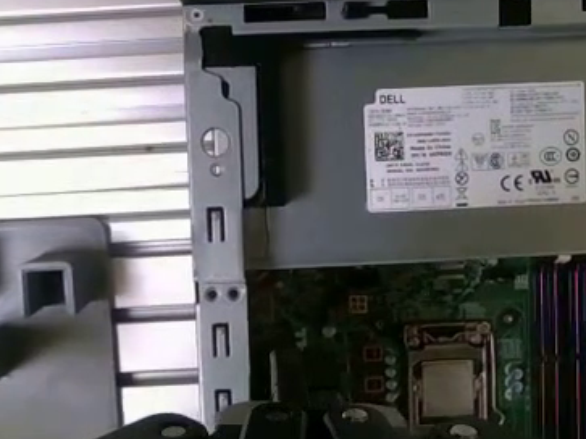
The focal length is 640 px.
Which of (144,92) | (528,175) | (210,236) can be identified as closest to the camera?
(210,236)

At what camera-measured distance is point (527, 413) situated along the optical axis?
1.264 feet

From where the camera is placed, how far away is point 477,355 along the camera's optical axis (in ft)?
1.237

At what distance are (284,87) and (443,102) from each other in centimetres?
5.5

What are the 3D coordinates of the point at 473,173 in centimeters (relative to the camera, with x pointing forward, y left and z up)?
(22.6, -6.3, 1.6)

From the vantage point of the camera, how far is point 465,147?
225mm

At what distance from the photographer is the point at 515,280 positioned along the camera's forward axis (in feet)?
1.242

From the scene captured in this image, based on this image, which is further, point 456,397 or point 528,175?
point 456,397

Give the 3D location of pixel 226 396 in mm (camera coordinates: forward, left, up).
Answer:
(212, 22, -58)

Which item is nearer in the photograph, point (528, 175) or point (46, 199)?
point (528, 175)

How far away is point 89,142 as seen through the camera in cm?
36.7

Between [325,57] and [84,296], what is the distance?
8.24 inches

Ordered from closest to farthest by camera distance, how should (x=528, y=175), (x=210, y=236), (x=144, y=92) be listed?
(x=210, y=236), (x=528, y=175), (x=144, y=92)

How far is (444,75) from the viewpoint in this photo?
22.3cm

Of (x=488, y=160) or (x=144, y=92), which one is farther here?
(x=144, y=92)

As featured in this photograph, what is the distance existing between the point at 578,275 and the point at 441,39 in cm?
20.6

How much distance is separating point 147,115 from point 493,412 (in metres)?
0.266

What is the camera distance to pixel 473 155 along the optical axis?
22.6 centimetres

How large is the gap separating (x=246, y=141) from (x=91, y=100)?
19.5 centimetres

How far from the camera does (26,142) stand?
1.198ft

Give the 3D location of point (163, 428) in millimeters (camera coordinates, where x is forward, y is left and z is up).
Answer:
(113, 23, -37)

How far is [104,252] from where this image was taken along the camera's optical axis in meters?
0.371

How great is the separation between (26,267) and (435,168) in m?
0.222
